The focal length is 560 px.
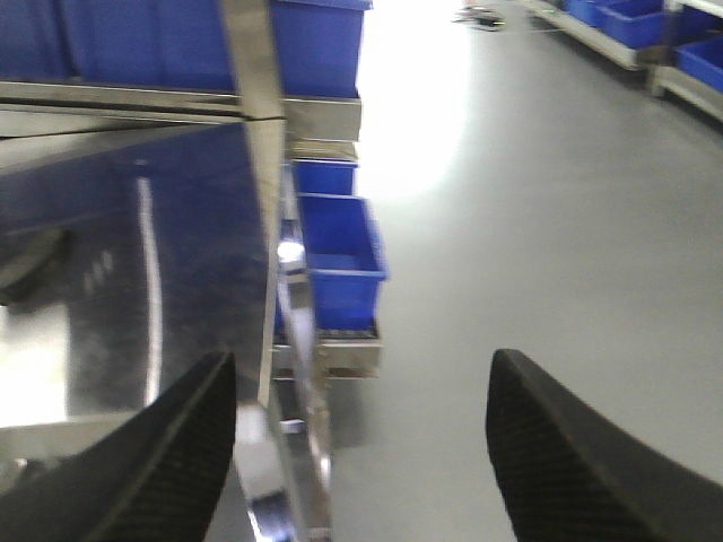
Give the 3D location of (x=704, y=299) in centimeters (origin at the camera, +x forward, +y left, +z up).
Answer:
(169.1, -102.9, -14.2)

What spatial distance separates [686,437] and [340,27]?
1183mm

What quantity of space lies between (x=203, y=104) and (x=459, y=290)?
108.8 centimetres

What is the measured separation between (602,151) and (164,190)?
2277 mm

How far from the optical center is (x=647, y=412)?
136.1 centimetres

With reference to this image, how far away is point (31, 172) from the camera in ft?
2.53

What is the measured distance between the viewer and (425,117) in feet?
9.42

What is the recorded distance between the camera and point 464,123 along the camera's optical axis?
278.4 centimetres

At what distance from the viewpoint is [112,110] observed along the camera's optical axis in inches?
34.62

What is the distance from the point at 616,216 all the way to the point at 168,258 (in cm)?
190.0

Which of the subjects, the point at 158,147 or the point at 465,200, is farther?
the point at 465,200

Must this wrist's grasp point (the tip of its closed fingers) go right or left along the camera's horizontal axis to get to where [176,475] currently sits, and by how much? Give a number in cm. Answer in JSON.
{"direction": "left", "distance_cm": 2.8}

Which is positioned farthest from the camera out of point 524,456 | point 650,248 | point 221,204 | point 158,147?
point 650,248

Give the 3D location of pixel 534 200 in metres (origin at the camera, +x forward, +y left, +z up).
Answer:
(2.176, -0.674, 0.203)

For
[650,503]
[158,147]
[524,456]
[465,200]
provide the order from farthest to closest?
1. [465,200]
2. [158,147]
3. [524,456]
4. [650,503]

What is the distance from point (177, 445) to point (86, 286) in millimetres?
518

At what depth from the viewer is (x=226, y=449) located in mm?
112

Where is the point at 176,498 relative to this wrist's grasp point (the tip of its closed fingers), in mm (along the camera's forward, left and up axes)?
(-36, 28, -7)

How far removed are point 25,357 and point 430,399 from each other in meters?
1.09

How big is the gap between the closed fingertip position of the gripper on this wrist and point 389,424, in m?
1.30

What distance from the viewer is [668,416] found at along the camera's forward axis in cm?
135.3

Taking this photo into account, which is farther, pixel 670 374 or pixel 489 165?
pixel 489 165

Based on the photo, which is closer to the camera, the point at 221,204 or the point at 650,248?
the point at 221,204

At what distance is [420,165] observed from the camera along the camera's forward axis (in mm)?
2456

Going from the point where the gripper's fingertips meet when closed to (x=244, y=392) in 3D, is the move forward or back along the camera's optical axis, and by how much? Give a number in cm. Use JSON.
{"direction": "forward", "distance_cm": 30.5}

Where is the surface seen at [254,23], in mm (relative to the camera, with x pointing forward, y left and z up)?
(786, 149, 322)

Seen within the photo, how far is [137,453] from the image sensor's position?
0.08 m
